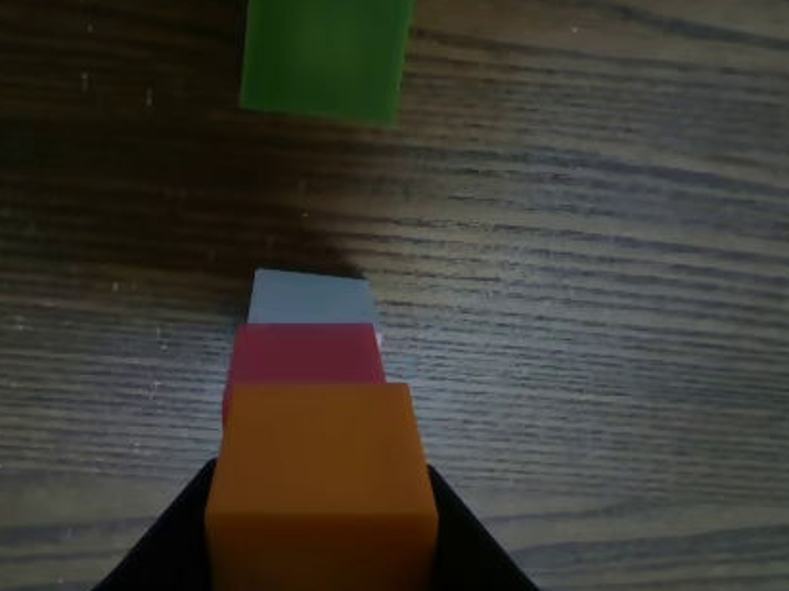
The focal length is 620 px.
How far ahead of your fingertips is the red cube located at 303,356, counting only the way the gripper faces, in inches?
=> Still 0.8 in.
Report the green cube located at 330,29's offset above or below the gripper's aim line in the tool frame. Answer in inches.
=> It's 2.6 in up in the gripper's frame.
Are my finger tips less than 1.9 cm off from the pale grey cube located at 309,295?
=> No
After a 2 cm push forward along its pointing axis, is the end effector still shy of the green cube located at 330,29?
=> Yes
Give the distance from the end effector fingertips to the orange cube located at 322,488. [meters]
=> 0.022 m from the fingertips.
